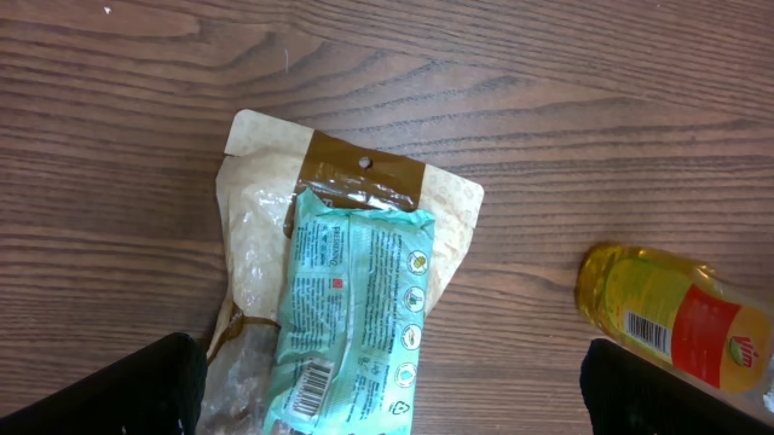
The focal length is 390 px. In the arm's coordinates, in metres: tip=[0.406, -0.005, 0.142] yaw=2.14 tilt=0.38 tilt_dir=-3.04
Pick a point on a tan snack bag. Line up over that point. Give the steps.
Tan snack bag: at (286, 158)
Where the gripper would land: (349, 259)
Error right in the image: about -0.031 m
Error up in the image: about 0.051 m
Image right, in the arm's axes = (cos(yaw), sin(yaw)) = (cos(2.14), sin(2.14)) = (-0.539, 0.842)
Image up, in the arm's axes = (-sin(yaw), cos(yaw)) = (-0.842, -0.539)
Move = error right * image right + error up * image up = -0.031 * (-0.539, 0.842) + 0.051 * (-0.842, -0.539) = (-0.026, -0.054) m
New position = tip + move = (0.406, -0.005) + (-0.026, -0.054) = (0.380, -0.059) m
Length of the move = sqrt((-0.026)^2 + (-0.054)^2) = 0.060 m
Lined up to begin with (within 0.02 m)? 0.060 >= 0.02, so no
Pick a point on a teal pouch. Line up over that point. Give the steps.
Teal pouch: at (353, 300)
Where the gripper would land: (349, 259)
Error right in the image: about 0.003 m
Error up in the image: about -0.021 m
Image right, in the arm's axes = (cos(yaw), sin(yaw)) = (cos(2.14), sin(2.14)) = (-0.539, 0.842)
Image up, in the arm's axes = (-sin(yaw), cos(yaw)) = (-0.842, -0.539)
Move = error right * image right + error up * image up = 0.003 * (-0.539, 0.842) + (-0.021) * (-0.842, -0.539) = (0.016, 0.014) m
New position = tip + move = (0.406, -0.005) + (0.016, 0.014) = (0.422, 0.009) m
Length of the move = sqrt(0.016^2 + 0.014^2) = 0.021 m
Lined up to begin with (within 0.02 m)? 0.021 >= 0.02, so no
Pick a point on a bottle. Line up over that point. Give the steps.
Bottle: at (689, 320)
Where the gripper would land: (349, 259)
Error right in the image: about 0.171 m
Error up in the image: about -0.028 m
Image right, in the arm's axes = (cos(yaw), sin(yaw)) = (cos(2.14), sin(2.14)) = (-0.539, 0.842)
Image up, in the arm's axes = (-sin(yaw), cos(yaw)) = (-0.842, -0.539)
Move = error right * image right + error up * image up = 0.171 * (-0.539, 0.842) + (-0.028) * (-0.842, -0.539) = (-0.069, 0.159) m
New position = tip + move = (0.406, -0.005) + (-0.069, 0.159) = (0.337, 0.154) m
Length of the move = sqrt((-0.069)^2 + 0.159^2) = 0.173 m
Lined up to begin with (within 0.02 m)? 0.173 >= 0.02, so no
